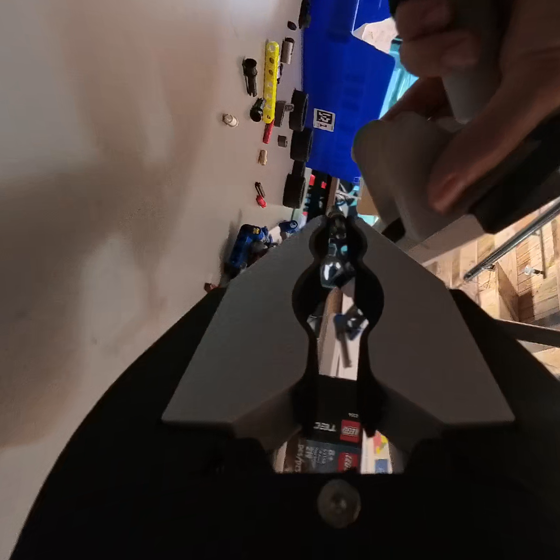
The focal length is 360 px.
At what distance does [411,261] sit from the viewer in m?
0.099

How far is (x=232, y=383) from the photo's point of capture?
74mm

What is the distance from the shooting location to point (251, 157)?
26.7cm

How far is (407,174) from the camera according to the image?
0.134 metres

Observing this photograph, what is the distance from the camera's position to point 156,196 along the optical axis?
14.4 cm

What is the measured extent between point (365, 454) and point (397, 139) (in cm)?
46.1

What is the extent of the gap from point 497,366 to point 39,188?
10.7cm

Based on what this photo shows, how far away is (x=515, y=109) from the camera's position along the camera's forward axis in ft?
0.377

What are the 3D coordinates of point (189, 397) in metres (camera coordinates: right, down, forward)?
(-0.016, 0.022, 0.073)

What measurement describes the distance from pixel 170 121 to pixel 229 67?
70 mm

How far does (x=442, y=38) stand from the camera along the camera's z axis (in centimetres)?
12.4

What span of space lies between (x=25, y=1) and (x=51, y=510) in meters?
0.090

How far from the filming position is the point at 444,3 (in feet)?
0.392

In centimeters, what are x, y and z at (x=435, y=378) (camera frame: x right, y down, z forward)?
(3.1, 1.9, 6.9)

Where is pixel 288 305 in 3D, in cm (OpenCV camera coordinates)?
(0.3, 0.6, 9.1)

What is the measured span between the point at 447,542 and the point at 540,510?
0.014 metres

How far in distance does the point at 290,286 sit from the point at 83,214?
0.196ft

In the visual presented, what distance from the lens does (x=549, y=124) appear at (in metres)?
0.122
